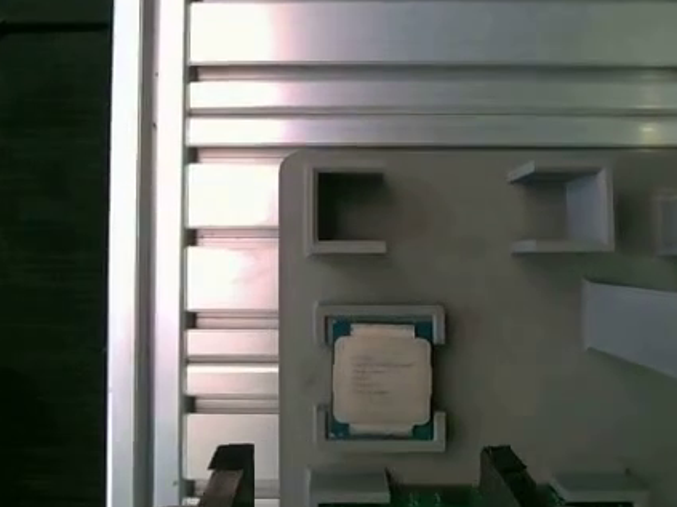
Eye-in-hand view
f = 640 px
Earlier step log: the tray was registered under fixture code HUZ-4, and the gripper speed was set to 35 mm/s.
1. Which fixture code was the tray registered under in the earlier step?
The tray was registered under fixture code HUZ-4.
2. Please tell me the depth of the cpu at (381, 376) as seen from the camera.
Roughly 28.4 cm from the viewpoint.
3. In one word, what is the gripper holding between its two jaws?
Nothing
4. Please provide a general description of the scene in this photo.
A gray plate with several raised holders lies on a ribbed silver metal surface, and a computer processor sits in one of the holders. Part of a green circuit board is visible at the bottom edge, near the dark tips of a gripper. The area on the far left is very dark.
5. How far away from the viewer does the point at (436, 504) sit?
Its depth is about 28.1 cm.
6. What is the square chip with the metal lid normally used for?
It is normally used to carry out the instructions and calculations of a computer.
